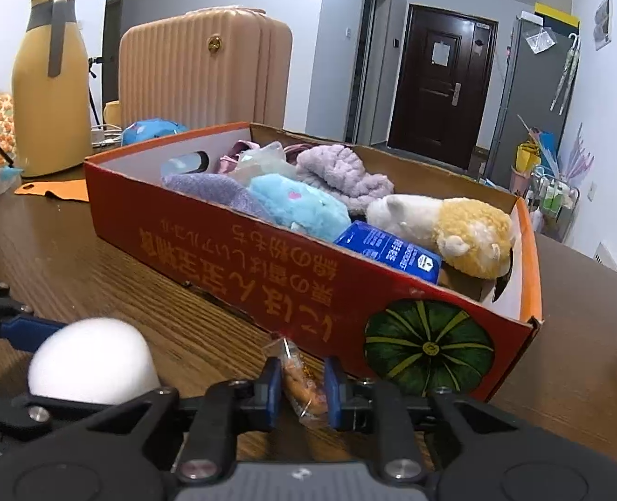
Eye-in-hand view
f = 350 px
nearest pick (point <58, 171>, the box located at <301, 284>) ... the box located at <301, 284>
distance camera to the snack packet located at <301, 382> ... 0.14 metres
point <472, 35> depth ... 3.42 metres
sensor-to-point <595, 262> distance ... 0.37 metres
distance camera to point <301, 127> ... 2.76 metres
point <354, 443> camera range ... 0.14 metres
